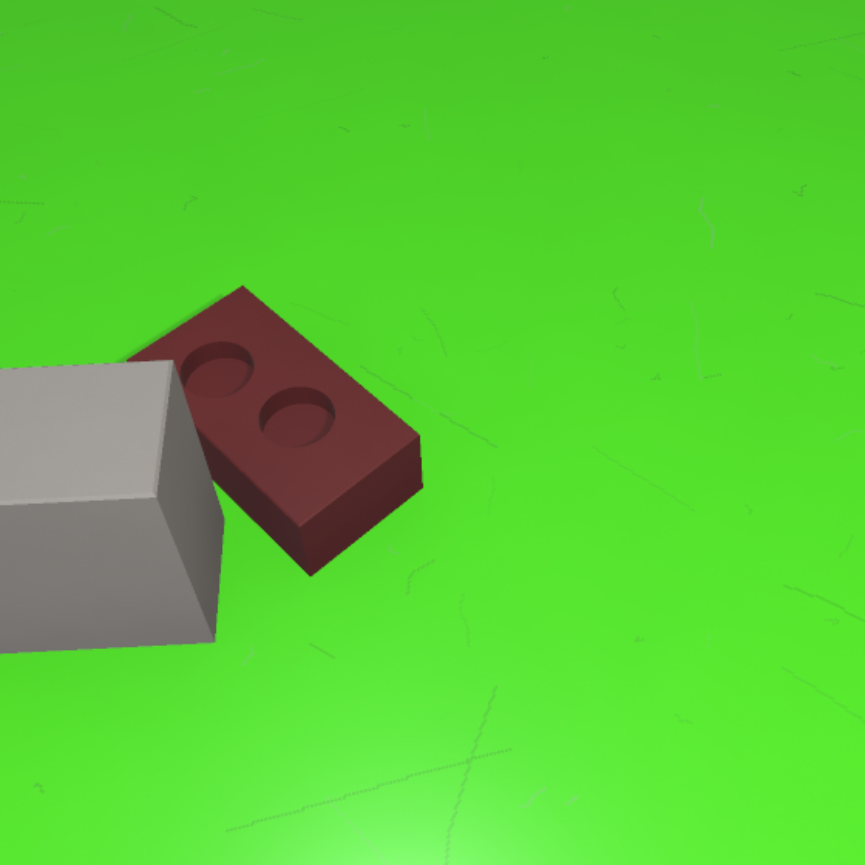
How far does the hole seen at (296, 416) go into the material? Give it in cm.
0.8 centimetres

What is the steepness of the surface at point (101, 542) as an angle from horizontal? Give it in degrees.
90 degrees

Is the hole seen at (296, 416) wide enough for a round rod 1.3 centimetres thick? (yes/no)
Yes

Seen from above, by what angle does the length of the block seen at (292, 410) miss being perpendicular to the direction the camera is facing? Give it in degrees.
47 degrees

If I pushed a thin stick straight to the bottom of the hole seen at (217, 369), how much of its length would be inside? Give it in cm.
0.8 centimetres

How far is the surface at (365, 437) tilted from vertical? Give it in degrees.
90 degrees

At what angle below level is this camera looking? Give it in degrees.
53 degrees

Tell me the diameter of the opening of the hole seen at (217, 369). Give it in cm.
2.3 centimetres

